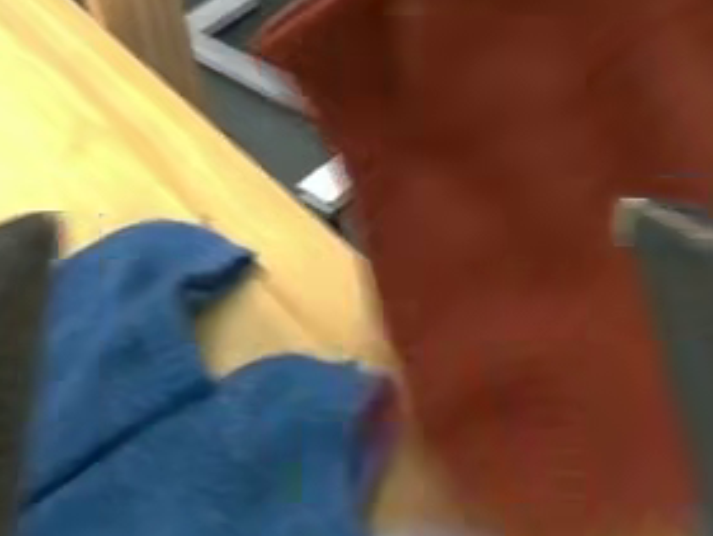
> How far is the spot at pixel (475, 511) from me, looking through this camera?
277 mm
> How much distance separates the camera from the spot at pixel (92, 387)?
306 mm
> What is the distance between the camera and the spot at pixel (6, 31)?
469 mm
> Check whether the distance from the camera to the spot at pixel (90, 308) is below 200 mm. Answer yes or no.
no
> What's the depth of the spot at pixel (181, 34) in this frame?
493 mm
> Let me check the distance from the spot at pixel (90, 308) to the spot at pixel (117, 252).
26 mm
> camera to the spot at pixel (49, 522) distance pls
279 mm
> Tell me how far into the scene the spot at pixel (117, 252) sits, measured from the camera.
346 mm
